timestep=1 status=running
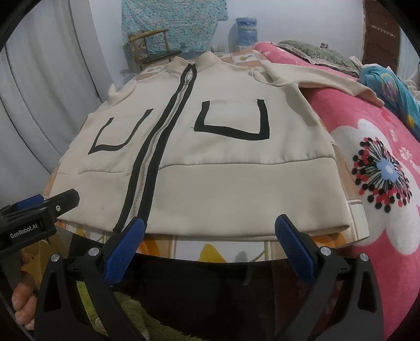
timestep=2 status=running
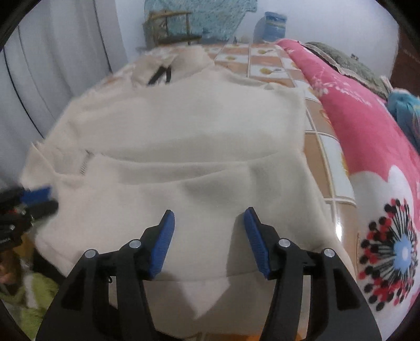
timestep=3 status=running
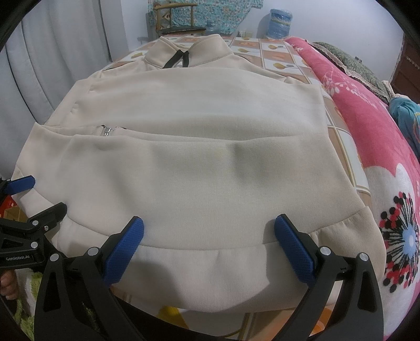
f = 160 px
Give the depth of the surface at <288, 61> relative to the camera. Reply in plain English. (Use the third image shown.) 33.3 cm or so.
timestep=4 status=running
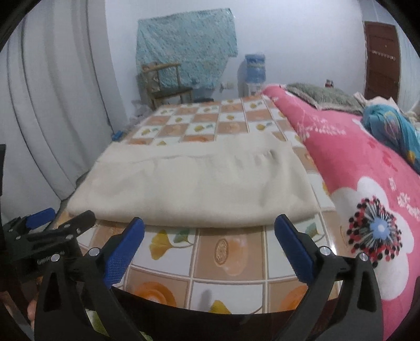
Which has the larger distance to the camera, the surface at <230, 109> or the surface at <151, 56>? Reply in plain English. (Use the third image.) I'd go with the surface at <151, 56>.
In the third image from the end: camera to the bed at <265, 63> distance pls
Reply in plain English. 35.4 cm or so.
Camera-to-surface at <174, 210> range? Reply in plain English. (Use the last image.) The surface at <174, 210> sits about 22.9 cm away.
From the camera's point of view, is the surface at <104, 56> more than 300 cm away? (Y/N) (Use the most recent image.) N
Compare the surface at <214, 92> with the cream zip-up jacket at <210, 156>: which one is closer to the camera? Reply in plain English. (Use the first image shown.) The cream zip-up jacket at <210, 156>, it seems.
